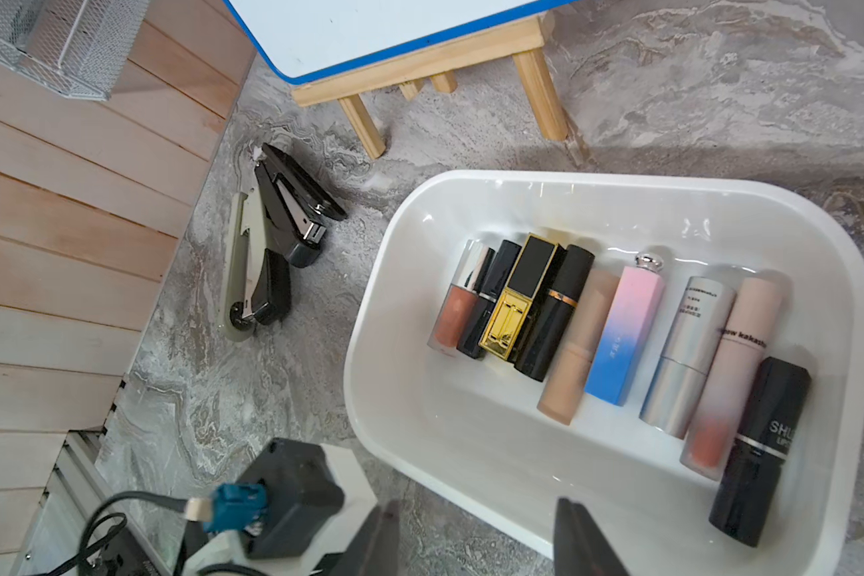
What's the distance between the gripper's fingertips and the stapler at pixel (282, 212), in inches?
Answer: 16.0
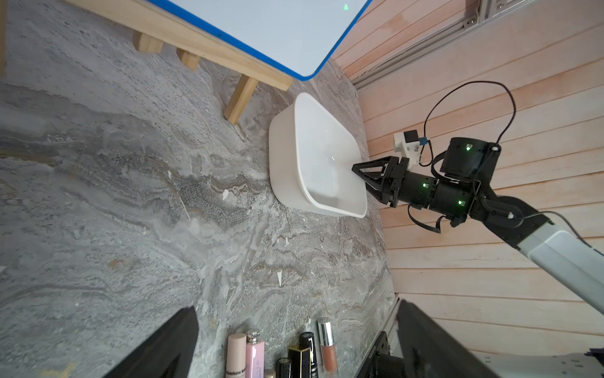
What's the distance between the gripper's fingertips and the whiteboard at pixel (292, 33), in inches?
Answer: 8.2
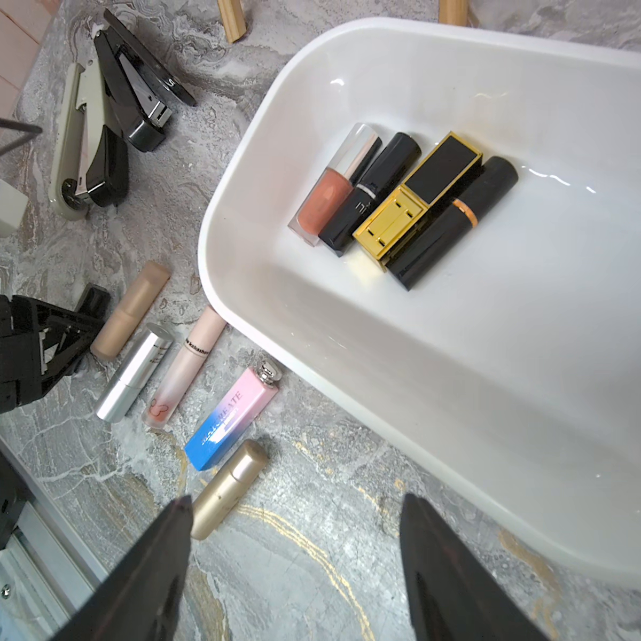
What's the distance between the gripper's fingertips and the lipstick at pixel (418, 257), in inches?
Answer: 5.7
